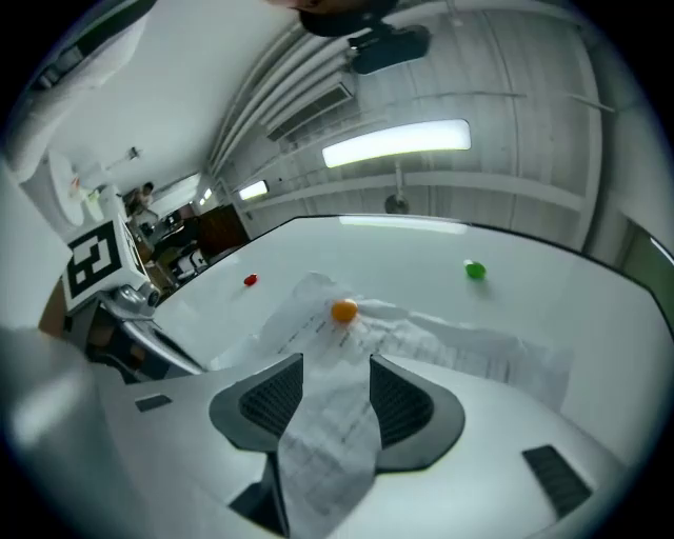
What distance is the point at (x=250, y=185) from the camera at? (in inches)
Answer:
Around 98 inches.
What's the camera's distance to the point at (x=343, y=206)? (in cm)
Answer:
It's 192 centimetres away.
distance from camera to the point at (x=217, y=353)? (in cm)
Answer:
Depth: 16 centimetres.
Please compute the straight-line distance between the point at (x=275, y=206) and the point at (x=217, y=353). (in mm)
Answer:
It comes to 2907 millimetres.
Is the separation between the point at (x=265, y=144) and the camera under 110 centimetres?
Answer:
Nope.
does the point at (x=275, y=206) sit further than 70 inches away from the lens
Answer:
Yep.
